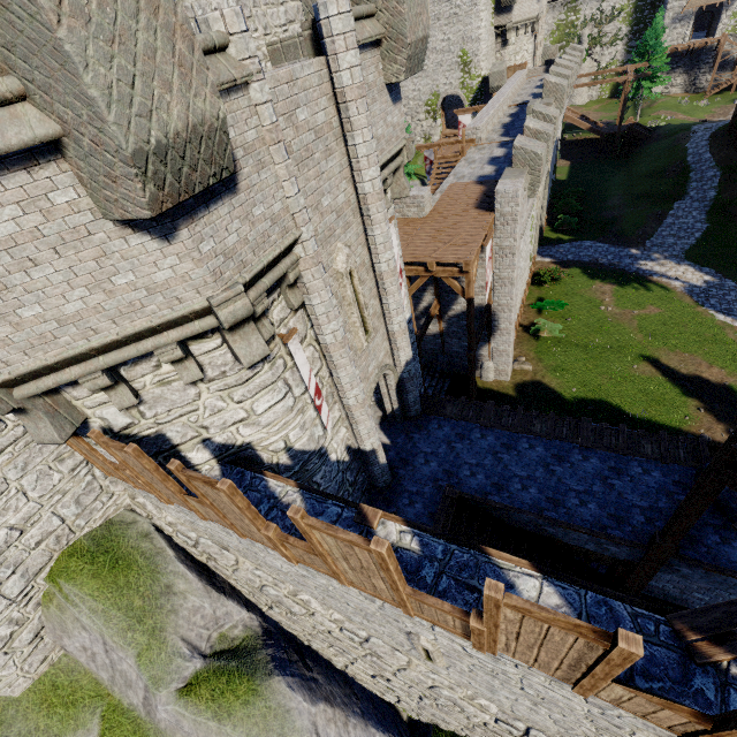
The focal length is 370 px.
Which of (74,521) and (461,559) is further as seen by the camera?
(74,521)

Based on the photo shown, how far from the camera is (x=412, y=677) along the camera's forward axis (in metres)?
8.42

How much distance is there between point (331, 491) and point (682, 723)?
7.26m

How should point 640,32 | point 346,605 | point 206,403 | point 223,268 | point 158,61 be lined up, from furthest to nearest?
point 640,32 → point 346,605 → point 206,403 → point 223,268 → point 158,61

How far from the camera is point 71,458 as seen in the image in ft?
25.2

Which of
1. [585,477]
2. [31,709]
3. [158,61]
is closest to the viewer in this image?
[158,61]

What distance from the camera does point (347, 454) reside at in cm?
1004

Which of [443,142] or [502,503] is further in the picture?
[443,142]

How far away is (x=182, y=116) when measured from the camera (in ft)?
11.9

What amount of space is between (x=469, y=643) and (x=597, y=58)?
268ft

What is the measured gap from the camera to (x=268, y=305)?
238 inches

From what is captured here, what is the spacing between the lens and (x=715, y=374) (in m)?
19.2

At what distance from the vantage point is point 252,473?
705cm

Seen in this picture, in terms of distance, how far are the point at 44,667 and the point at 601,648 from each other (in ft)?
35.3

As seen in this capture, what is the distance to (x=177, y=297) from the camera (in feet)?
15.8

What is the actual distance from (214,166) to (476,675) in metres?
8.66

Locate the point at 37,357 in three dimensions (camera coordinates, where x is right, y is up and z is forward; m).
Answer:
(-4.17, 0.14, 4.64)

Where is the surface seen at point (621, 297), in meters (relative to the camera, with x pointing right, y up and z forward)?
(17.23, 4.83, 25.12)

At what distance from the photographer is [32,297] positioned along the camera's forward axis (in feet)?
13.9

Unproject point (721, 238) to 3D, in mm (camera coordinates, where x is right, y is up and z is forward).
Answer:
(25831, 9481, 26969)

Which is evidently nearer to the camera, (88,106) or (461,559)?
(88,106)

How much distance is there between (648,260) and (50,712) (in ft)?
122

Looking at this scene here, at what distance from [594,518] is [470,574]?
22.3ft
